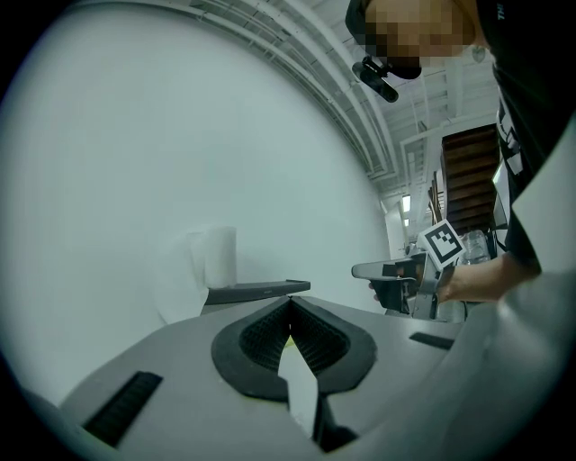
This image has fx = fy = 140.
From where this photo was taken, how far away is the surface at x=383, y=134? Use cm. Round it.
Approx. 128 centimetres
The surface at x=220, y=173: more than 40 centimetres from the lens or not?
No
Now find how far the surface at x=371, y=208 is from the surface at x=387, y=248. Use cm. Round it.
Approx. 127 centimetres
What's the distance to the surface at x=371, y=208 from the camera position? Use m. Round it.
Approx. 1.68 metres
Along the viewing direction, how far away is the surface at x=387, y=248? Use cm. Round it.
Approx. 236 centimetres
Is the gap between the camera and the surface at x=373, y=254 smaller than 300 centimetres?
Yes
